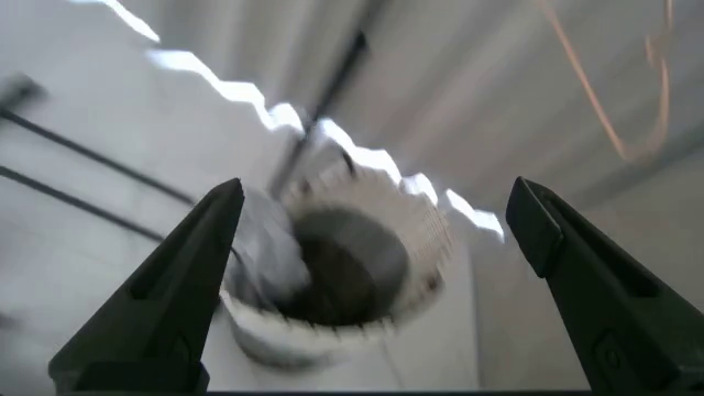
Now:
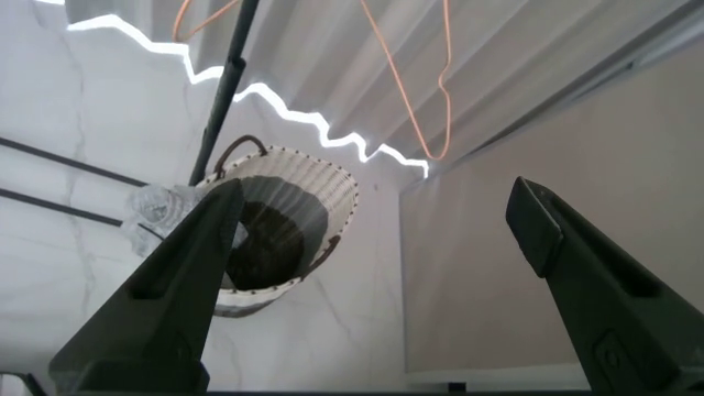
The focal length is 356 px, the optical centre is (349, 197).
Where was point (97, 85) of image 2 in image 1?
[179, 108]
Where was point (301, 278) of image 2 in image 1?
[397, 325]
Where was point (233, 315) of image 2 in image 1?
[287, 371]
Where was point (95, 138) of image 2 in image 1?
[167, 156]
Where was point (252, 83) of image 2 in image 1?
[327, 122]
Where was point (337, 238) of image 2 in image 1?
[438, 279]
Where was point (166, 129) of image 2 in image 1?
[237, 157]
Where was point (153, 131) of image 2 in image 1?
[224, 157]
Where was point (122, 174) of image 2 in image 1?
[188, 195]
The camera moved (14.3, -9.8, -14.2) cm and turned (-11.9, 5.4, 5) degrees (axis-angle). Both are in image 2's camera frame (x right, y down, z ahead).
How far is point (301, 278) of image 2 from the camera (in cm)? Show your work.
Match in image 1: (397, 325)
Lens distortion: small
Corrected for the turn = (397, 325) rotated by (11.9, -5.4, -5) degrees = (369, 243)
Parallax in x = 369 - 301 = 68 px
Pixels from centre = 369 - 349 = 20 px
Depth = (focal length × move right - pixels from centre × move ahead) / parallax = (356 × 14.3 - 20 × (-14.2)) / 68 = (5090.8 - (-284)) / 68 = 5374.8 / 68 = 79.0 cm
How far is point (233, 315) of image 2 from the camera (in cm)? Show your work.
Match in image 1: (287, 371)
Lens distortion: small
Corrected for the turn = (287, 371) rotated by (11.9, -5.4, -5) degrees = (269, 295)
Parallax in x = 269 - 233 = 36 px
Pixels from centre = 269 - 349 = -80 px
Depth = (focal length × move right - pixels from centre × move ahead) / parallax = (356 × 14.3 - (-80) × (-14.2)) / 36 = (5090.8 - 1136) / 36 = 3954.8 / 36 = 109.9 cm
